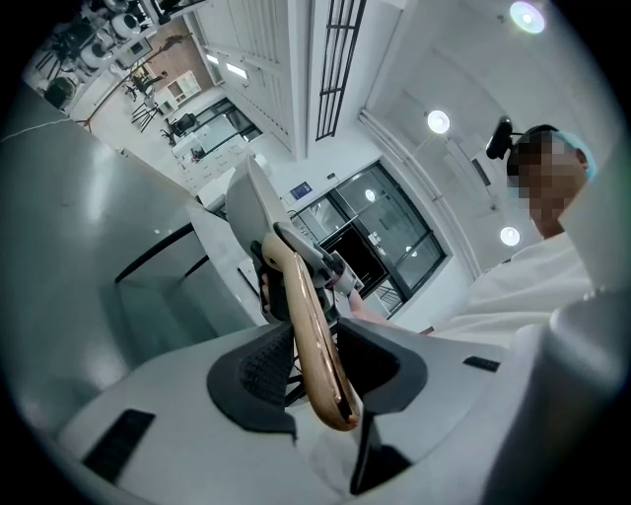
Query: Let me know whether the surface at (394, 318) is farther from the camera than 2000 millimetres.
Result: Yes.
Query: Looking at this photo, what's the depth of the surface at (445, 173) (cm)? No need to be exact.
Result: 295 centimetres.
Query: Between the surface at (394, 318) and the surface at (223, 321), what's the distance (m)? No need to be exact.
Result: 3.59 metres.
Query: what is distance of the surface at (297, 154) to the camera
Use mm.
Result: 3174 millimetres.
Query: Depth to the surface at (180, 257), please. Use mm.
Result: 1274 millimetres.
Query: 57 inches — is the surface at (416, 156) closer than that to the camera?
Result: No.
